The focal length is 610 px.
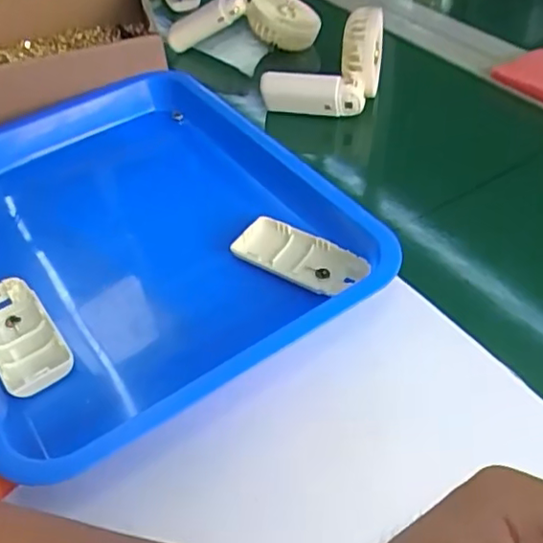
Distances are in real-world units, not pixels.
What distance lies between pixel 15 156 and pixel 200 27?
0.32 metres

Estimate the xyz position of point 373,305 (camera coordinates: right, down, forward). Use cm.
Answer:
(6.8, 2.3, 41.3)

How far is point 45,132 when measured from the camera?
61.1cm

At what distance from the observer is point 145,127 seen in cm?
64.7

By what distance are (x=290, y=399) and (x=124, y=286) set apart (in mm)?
516

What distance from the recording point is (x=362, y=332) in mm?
410

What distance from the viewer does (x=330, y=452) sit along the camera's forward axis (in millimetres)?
416

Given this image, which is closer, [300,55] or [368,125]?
[368,125]

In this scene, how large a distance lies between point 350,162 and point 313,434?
358 millimetres

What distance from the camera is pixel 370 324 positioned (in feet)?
1.35

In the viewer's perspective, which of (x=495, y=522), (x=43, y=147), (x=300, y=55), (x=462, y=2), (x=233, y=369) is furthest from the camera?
(x=462, y=2)

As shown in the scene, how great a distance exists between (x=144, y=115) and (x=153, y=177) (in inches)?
3.41

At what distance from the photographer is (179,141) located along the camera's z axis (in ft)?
2.05

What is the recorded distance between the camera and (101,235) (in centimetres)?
81.2

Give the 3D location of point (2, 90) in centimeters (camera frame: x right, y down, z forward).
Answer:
(-26.5, -17.8, 60.5)

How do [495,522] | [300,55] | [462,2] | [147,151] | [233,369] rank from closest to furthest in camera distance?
[495,522] < [233,369] < [147,151] < [300,55] < [462,2]

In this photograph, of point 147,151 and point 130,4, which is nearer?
point 147,151

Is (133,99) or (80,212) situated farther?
(80,212)

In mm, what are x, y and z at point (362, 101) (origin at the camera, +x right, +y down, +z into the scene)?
(91, -170, 612)

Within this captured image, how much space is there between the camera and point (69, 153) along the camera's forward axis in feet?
2.34

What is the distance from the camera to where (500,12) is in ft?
3.25

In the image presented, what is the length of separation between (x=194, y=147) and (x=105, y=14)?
312 mm

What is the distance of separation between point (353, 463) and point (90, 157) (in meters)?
0.48
